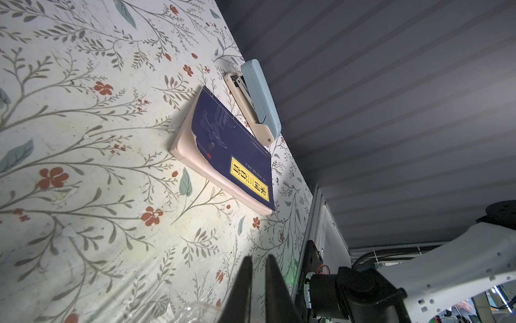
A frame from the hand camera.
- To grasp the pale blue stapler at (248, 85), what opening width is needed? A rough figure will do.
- 6cm.
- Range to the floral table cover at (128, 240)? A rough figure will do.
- 16cm.
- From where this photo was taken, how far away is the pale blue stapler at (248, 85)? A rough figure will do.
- 34cm.
